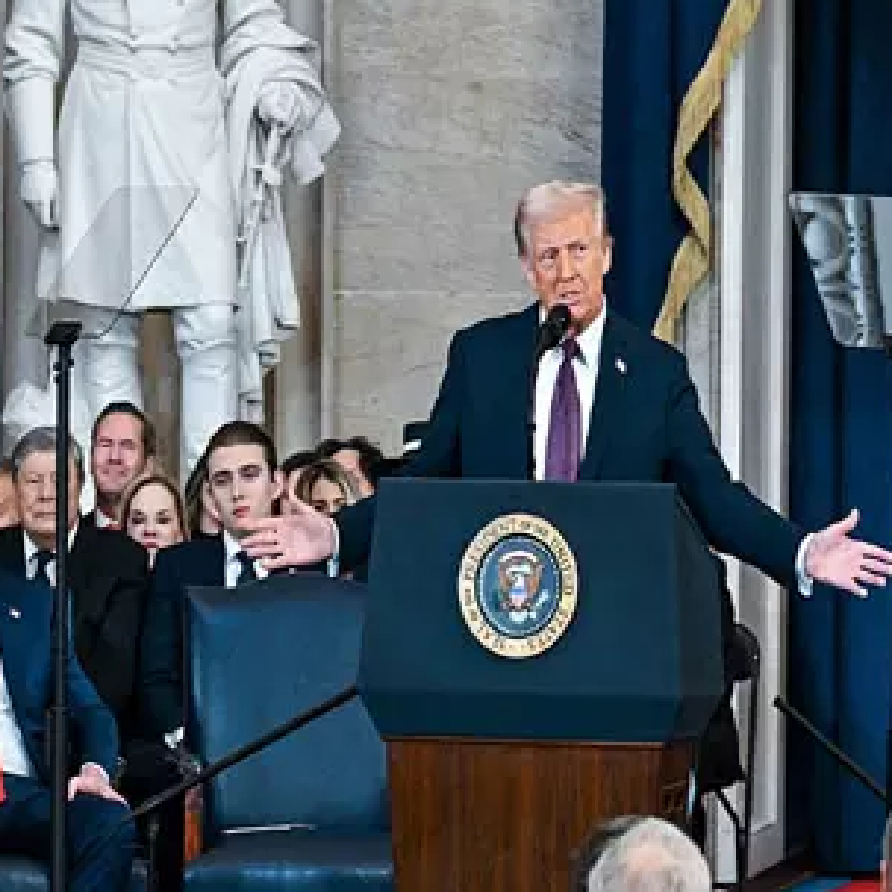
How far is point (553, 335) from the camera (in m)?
9.18
